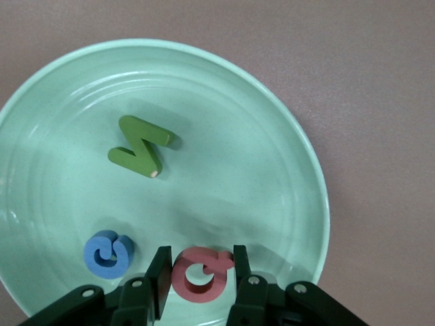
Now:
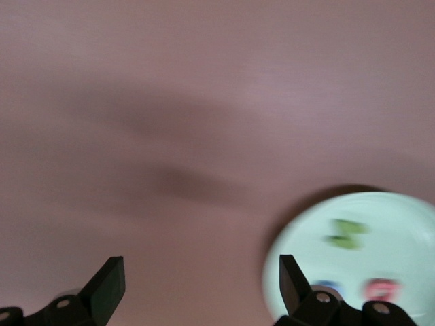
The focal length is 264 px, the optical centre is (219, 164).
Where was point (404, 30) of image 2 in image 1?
out of view
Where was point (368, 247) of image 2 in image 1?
[187, 179]
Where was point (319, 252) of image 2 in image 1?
[101, 176]
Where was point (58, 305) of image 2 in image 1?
on the gripper
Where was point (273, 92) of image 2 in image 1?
out of view
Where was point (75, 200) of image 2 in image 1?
out of view
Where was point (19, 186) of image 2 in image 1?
out of view
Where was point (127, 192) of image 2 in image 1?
out of view
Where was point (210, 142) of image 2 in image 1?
out of view
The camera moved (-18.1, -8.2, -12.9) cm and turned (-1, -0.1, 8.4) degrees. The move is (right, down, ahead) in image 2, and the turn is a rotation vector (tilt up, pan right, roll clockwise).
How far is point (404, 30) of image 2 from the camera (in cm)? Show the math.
In image 1: out of view, so can't triangulate
Depth by eye: about 24.0 cm
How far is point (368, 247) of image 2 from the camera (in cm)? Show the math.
In image 1: (187, 179)
Lens distortion: small
Without the rotation = (187, 179) rotated by (1, 0.1, -8.4) degrees = (190, 179)
Parallax in x = 190 - 368 = -178 px
Pixels from centre = 190 - 219 = -29 px
Depth = (focal length * move right - pixels from centre * move ahead) / parallax = (264 * (-18.1) - (-29) * (-12.9)) / (-178) = (-4778.4 - 374.1) / (-178) = -5152.5 / (-178) = 28.9 cm
